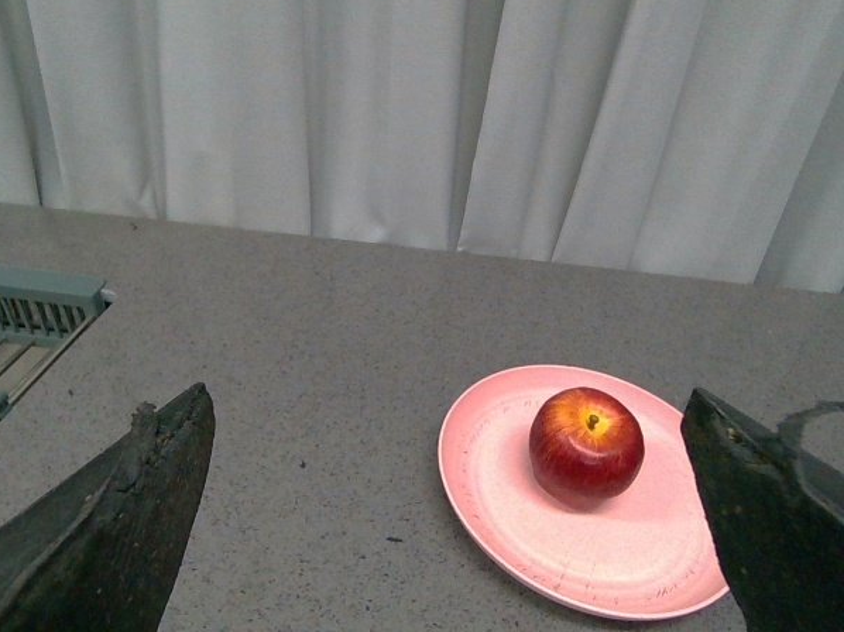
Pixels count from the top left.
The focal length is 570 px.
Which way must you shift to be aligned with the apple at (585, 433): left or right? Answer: Looks like right.
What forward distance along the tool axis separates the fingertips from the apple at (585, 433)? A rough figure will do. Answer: I'd say 21 centimetres.
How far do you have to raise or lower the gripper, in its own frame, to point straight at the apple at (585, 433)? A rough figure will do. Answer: Offset is 21 centimetres down.
